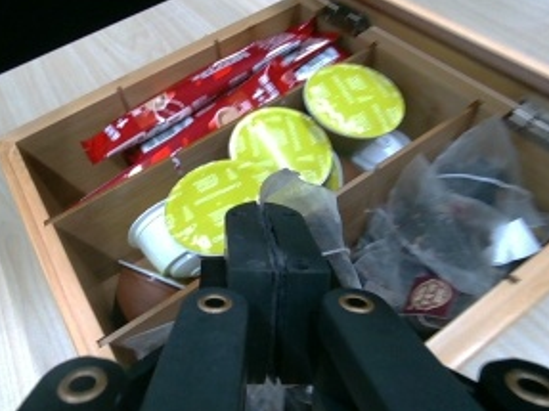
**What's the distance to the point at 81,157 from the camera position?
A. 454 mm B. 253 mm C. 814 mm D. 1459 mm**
B

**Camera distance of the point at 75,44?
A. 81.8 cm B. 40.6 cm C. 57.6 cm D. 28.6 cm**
B

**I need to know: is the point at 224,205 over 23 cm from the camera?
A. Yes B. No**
B

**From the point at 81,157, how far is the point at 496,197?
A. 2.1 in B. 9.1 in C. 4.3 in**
B

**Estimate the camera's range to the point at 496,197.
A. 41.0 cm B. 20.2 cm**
B

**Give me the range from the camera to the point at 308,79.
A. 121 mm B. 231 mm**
B

